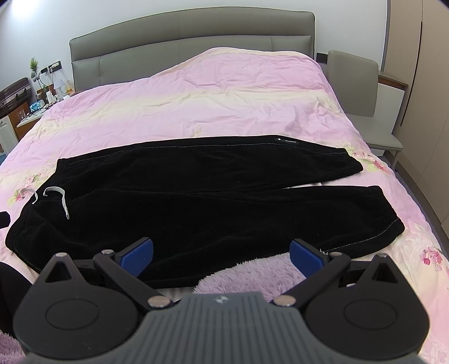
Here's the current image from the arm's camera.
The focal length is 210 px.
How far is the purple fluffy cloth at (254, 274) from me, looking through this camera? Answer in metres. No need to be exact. It's about 0.23 metres away.
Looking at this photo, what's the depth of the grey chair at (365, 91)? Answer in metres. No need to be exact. 1.12 metres, roughly.
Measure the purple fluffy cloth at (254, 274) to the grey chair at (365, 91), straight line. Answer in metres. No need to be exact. roughly 1.47 metres
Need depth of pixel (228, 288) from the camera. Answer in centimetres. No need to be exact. Estimated at 22 centimetres.
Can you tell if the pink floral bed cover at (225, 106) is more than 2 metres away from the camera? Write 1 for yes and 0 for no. 0
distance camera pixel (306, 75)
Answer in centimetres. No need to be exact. Roughly 100 centimetres.
